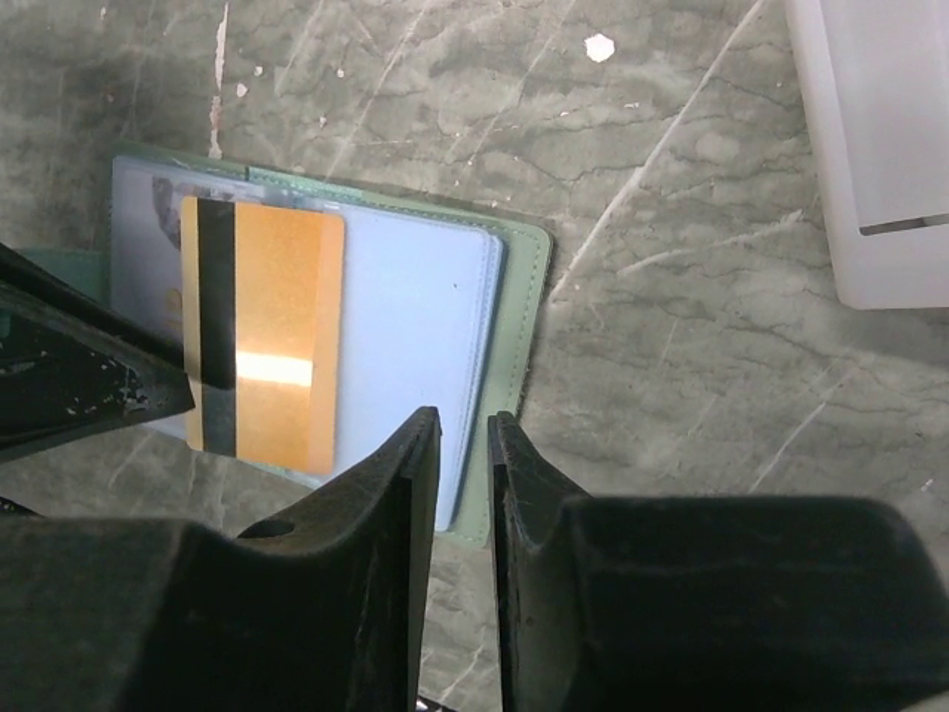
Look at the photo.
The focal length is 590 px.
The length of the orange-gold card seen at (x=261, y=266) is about 85 mm.
